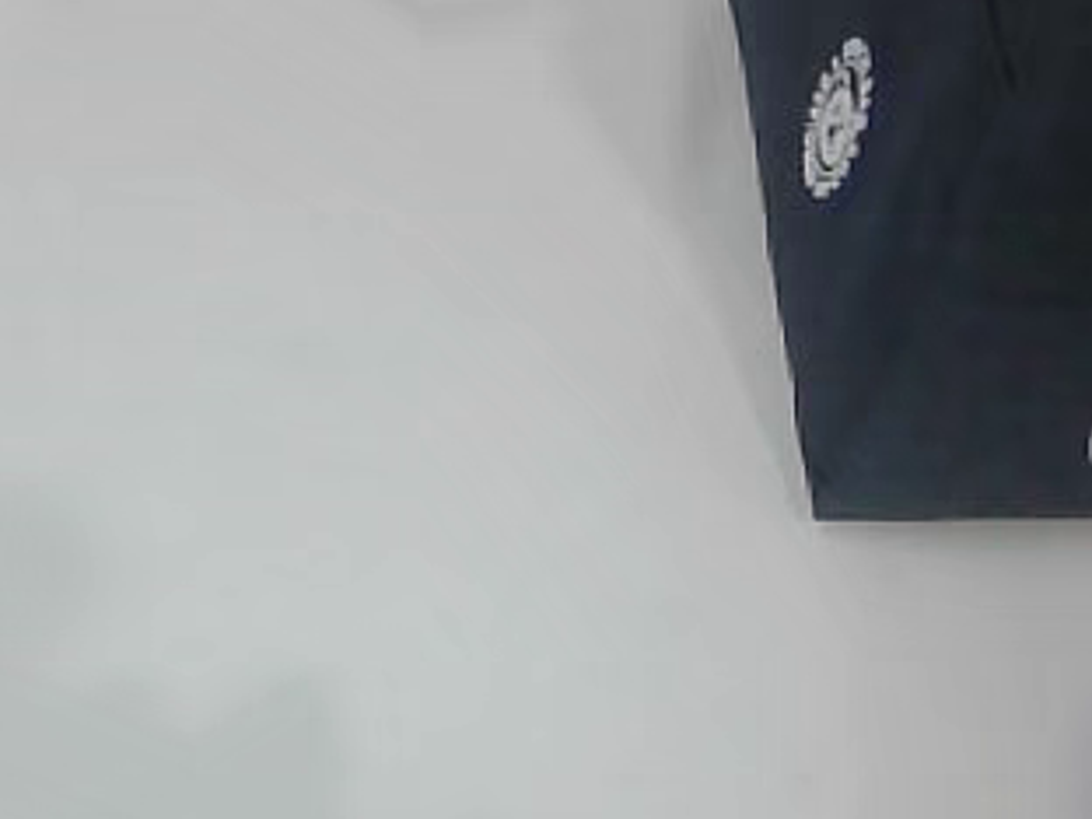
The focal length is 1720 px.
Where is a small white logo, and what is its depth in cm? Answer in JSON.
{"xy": [841, 96], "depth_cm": 41.6}
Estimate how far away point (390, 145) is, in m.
0.53
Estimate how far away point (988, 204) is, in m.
0.35
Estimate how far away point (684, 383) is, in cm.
46.9
